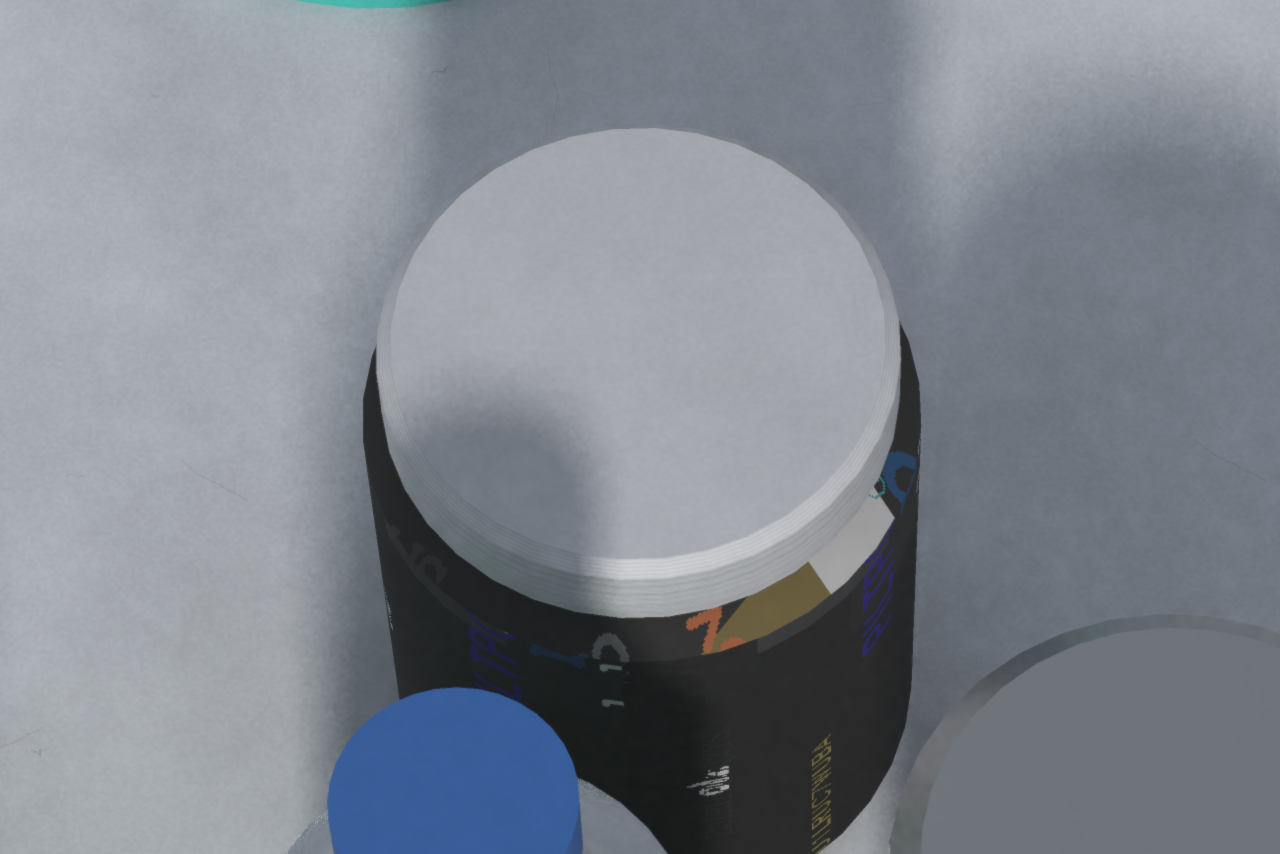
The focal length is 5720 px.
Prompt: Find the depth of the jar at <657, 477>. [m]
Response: The depth is 0.754 m.

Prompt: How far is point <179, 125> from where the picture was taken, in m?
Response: Looks like 0.907 m.

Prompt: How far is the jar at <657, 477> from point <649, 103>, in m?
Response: Roughly 0.164 m in a straight line.

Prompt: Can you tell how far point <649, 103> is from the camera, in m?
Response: 0.907 m.

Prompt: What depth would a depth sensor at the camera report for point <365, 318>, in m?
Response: Estimated at 0.889 m.

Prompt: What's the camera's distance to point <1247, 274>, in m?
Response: Maybe 0.889 m.

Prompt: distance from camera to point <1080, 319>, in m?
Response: That's 0.886 m.

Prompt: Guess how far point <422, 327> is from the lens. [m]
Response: That's 0.765 m.

